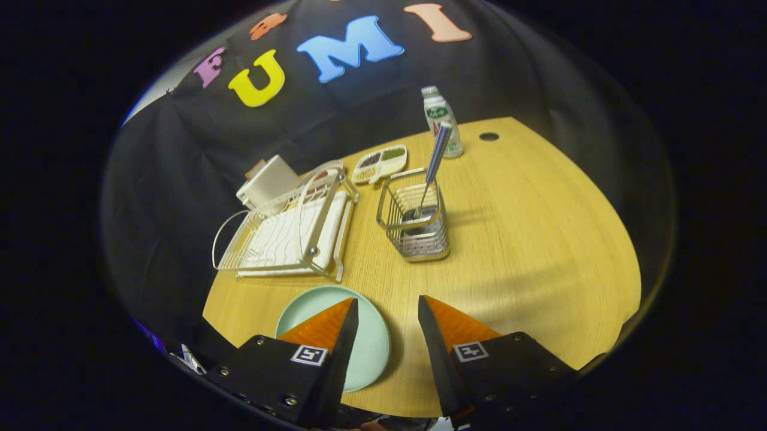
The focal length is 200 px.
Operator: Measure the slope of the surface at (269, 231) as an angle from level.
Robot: 3°.
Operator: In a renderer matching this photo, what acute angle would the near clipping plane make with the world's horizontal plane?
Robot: 48°.
